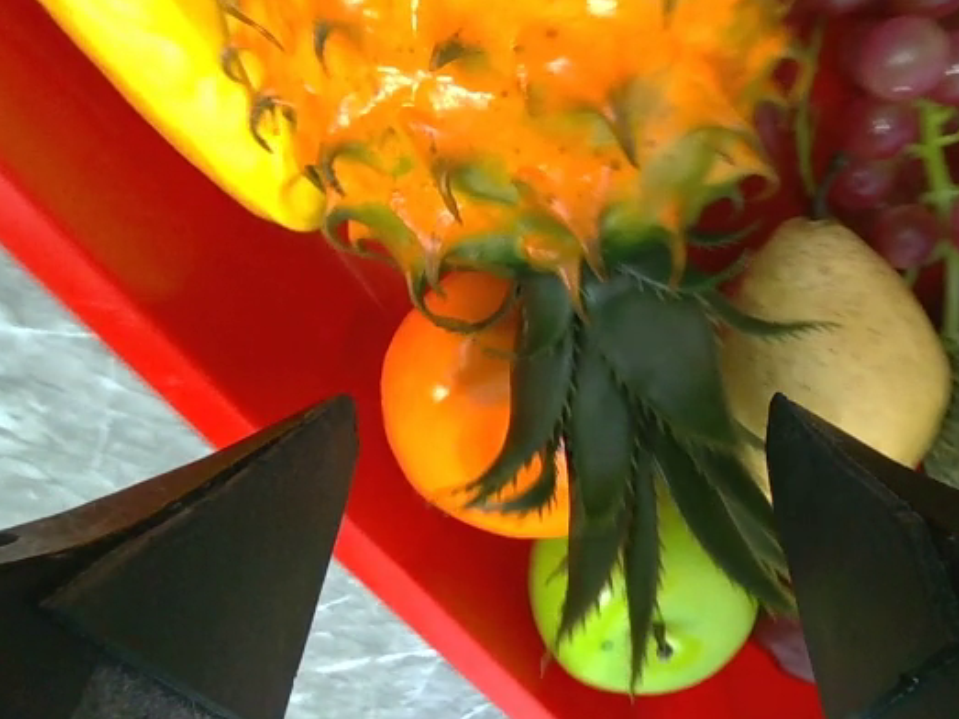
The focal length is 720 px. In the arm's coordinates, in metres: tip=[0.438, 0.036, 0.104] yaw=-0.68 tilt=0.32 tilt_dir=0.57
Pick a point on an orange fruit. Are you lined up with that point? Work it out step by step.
Orange fruit: at (450, 409)
Going straight down, the gripper lands at: (556, 412)
Offset right in the image ≈ -0.026 m
Offset up in the image ≈ -0.019 m
Image right, in the arm's axes = (cos(yaw), sin(yaw)) = (cos(-0.68), sin(-0.68)) = (0.778, -0.629)
Image up, in the arm's axes = (-sin(yaw), cos(yaw)) = (0.629, 0.778)
Move = offset right × image right + offset up × image up = -0.026 × (0.778, -0.629) + (-0.019) × (0.629, 0.778) = (-0.032, 0.002) m
Goal = tip + move = (0.438, 0.036) + (-0.032, 0.002) = (0.406, 0.038) m
Length of the move = √((-0.032)² + 0.002²) = 0.032 m
Lined up (within 0.02 m)? 0.032 ≥ 0.02, so no
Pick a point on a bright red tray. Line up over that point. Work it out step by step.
Bright red tray: at (204, 347)
Going straight down, the gripper lands at: (556, 412)
Offset right in the image ≈ -0.076 m
Offset up in the image ≈ 0.007 m
Image right, in the arm's axes = (cos(yaw), sin(yaw)) = (cos(-0.68), sin(-0.68)) = (0.778, -0.629)
Image up, in the arm's axes = (-sin(yaw), cos(yaw)) = (0.629, 0.778)
Move = offset right × image right + offset up × image up = -0.076 × (0.778, -0.629) + 0.007 × (0.629, 0.778) = (-0.055, 0.053) m
Goal = tip + move = (0.438, 0.036) + (-0.055, 0.053) = (0.383, 0.089) m
Length of the move = √((-0.055)² + 0.053²) = 0.076 m
Lined up before the move (within 0.02 m)? 0.076 ≥ 0.02, so no
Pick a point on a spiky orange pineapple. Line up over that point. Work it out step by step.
Spiky orange pineapple: at (516, 52)
Going straight down, the gripper lands at: (556, 412)
Offset right in the image ≈ -0.004 m
Offset up in the image ≈ 0.072 m
Image right, in the arm's axes = (cos(yaw), sin(yaw)) = (cos(-0.68), sin(-0.68)) = (0.778, -0.629)
Image up, in the arm's axes = (-sin(yaw), cos(yaw)) = (0.629, 0.778)
Move = offset right × image right + offset up × image up = -0.004 × (0.778, -0.629) + 0.072 × (0.629, 0.778) = (0.042, 0.059) m
Goal = tip + move = (0.438, 0.036) + (0.042, 0.059) = (0.480, 0.095) m
Length of the move = √(0.042² + 0.059²) = 0.072 m
Lined up before the move (within 0.02 m)? 0.072 ≥ 0.02, so no
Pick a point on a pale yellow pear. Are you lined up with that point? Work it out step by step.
Pale yellow pear: at (862, 347)
Going straight down, the gripper lands at: (556, 412)
Offset right in the image ≈ 0.077 m
Offset up in the image ≈ -0.007 m (measured parallel to the ground, though from here the point appears above the landing spot)
Image right, in the arm's axes = (cos(yaw), sin(yaw)) = (cos(-0.68), sin(-0.68)) = (0.778, -0.629)
Image up, in the arm's axes = (-sin(yaw), cos(yaw)) = (0.629, 0.778)
Move = offset right × image right + offset up × image up = 0.077 × (0.778, -0.629) + (-0.007) × (0.629, 0.778) = (0.056, -0.054) m
Goal = tip + move = (0.438, 0.036) + (0.056, -0.054) = (0.494, -0.018) m
Length of the move = √(0.056² + (-0.054)²) = 0.078 m
Lined up (within 0.02 m)? 0.078 ≥ 0.02, so no
